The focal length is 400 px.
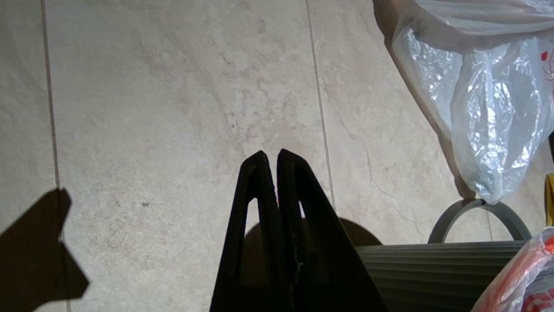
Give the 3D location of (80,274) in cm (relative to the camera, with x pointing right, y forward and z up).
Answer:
(-17.1, 32.7, -10.2)

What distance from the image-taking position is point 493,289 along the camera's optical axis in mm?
217

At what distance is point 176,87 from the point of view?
0.407 metres

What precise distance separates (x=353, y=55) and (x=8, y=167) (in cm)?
42.0

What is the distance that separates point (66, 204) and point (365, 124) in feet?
1.209

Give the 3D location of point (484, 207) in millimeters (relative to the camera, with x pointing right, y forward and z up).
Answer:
(306, 619, -77)

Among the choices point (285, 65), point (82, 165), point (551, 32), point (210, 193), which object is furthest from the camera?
point (551, 32)

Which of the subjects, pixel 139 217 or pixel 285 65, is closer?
pixel 139 217

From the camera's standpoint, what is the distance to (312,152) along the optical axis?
0.484 metres

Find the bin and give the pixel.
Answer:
(422, 282)

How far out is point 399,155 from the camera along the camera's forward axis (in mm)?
557

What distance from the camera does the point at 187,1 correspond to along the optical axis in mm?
431

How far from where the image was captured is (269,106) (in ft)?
1.520

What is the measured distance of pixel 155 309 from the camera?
35.6 centimetres

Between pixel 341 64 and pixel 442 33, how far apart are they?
0.429 ft

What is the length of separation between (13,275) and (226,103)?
258 millimetres

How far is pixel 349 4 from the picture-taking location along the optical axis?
0.558 meters

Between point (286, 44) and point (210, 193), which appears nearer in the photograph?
point (210, 193)
